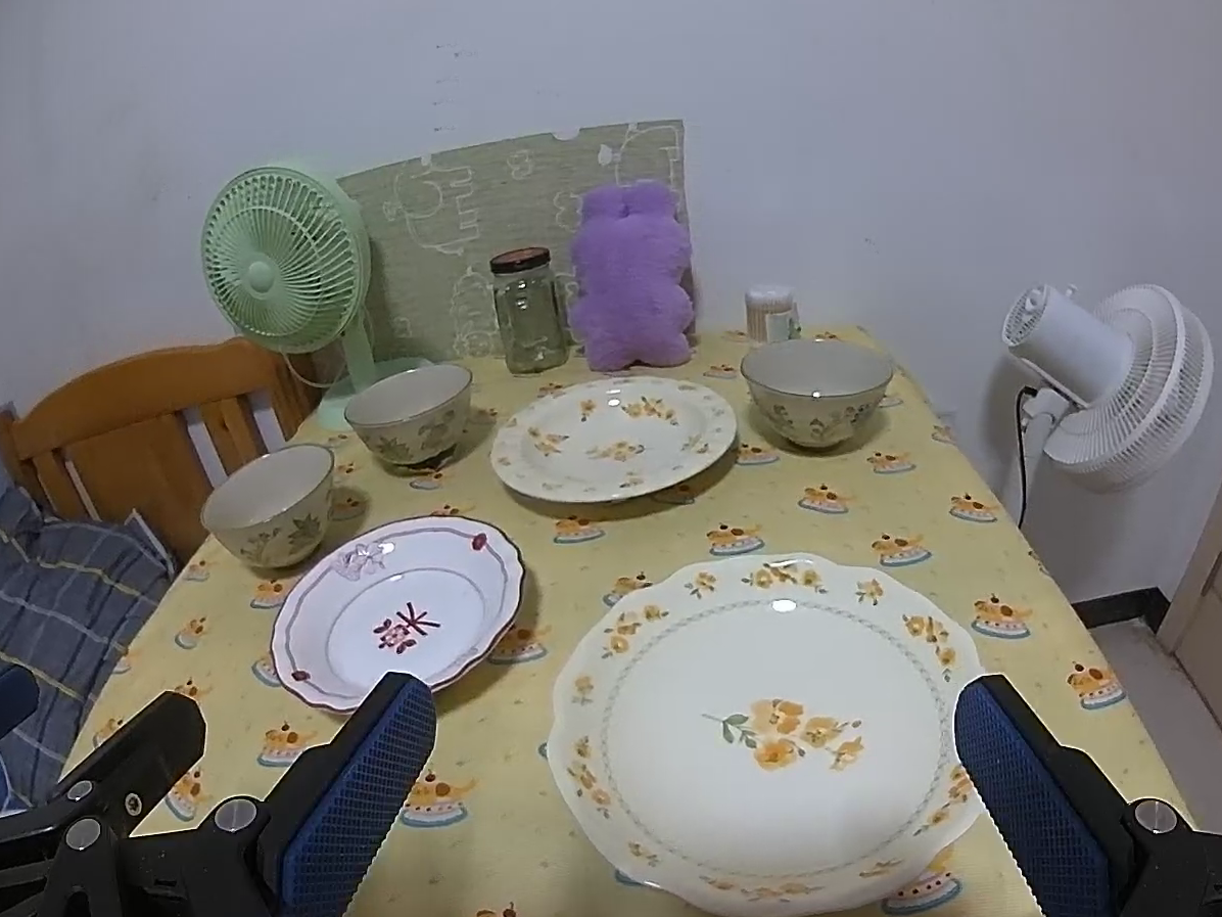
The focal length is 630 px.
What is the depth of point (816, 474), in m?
0.499
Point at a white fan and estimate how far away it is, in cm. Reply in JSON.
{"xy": [1126, 369], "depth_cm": 62.1}
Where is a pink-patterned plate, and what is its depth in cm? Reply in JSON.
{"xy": [422, 595], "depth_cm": 39.8}
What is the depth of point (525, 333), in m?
0.692
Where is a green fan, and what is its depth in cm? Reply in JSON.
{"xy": [286, 240], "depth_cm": 48.0}
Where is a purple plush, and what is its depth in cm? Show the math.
Location: (632, 249)
Edges: (577, 277), (684, 273)
Span in the image = √((684 − 577)² + (277 − 273)²) = 107 px
Real span ≈ 12.1 cm
Distance = focal length × real span / span in the image = 630 × 12.1 / 107 = 71.2 cm
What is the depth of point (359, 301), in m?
0.559
